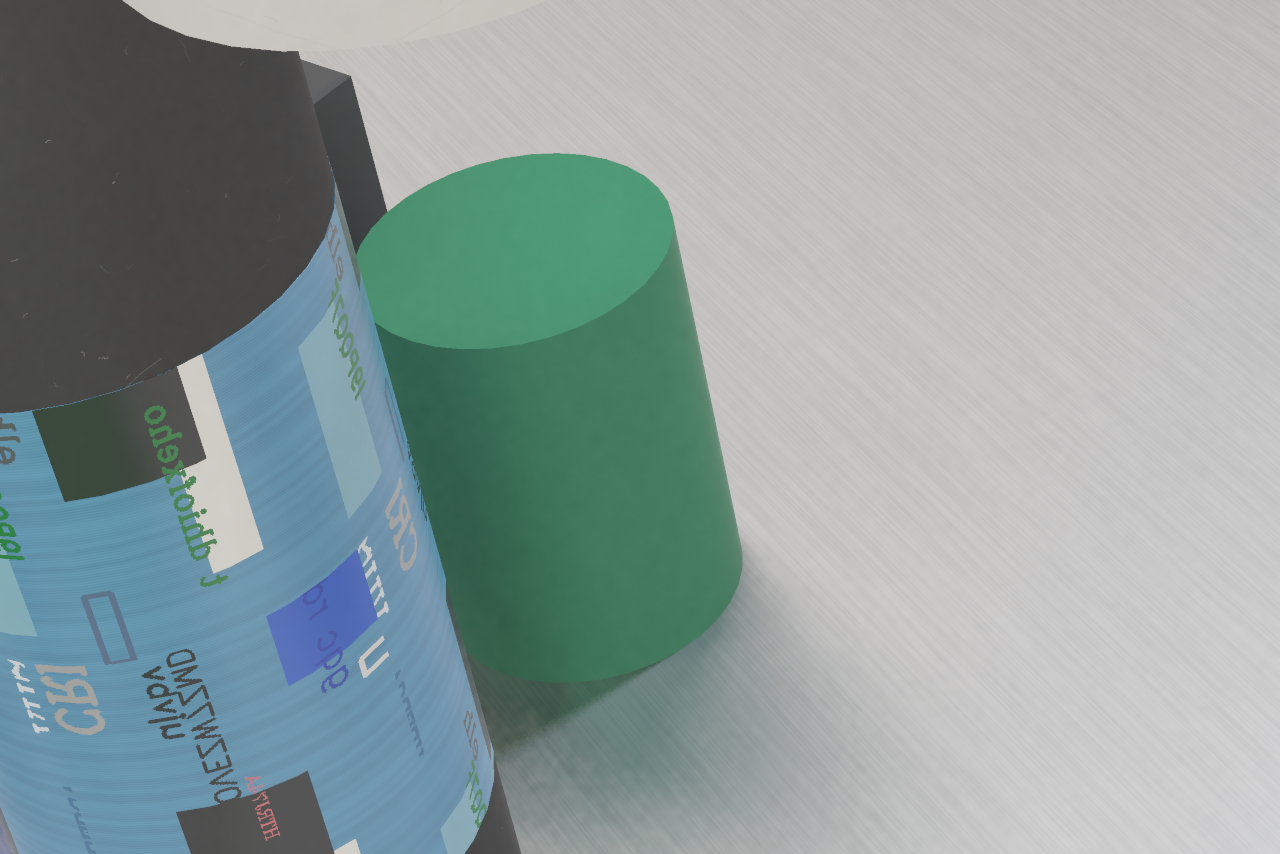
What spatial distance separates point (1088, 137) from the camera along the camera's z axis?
733 mm

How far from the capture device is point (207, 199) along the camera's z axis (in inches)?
18.00

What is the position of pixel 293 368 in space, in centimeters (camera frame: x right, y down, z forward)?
(-4.7, -0.8, 47.9)

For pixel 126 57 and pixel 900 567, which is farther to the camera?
pixel 900 567

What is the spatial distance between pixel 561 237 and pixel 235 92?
0.154m

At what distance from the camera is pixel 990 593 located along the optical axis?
0.629 m

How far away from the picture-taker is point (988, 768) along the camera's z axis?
59.5 cm

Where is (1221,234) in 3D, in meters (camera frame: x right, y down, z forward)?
(0.114, -0.038, 0.699)

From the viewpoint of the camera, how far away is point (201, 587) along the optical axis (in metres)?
0.485

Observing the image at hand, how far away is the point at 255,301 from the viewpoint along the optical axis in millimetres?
470

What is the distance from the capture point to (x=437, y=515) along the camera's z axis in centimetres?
61.8

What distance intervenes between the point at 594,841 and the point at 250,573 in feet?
0.423

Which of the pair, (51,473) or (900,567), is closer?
(51,473)

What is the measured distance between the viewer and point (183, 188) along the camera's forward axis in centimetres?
45.4

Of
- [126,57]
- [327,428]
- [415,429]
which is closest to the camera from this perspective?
[126,57]

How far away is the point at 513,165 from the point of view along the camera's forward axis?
0.625m

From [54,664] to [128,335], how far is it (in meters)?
0.058

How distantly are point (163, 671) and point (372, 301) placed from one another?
123 mm

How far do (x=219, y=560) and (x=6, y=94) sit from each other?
7.7cm

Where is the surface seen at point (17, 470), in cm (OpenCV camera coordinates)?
(-8.2, 0.6, 47.0)

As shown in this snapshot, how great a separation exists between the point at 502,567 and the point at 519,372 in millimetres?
44

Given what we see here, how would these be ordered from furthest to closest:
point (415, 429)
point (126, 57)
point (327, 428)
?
point (415, 429) → point (327, 428) → point (126, 57)
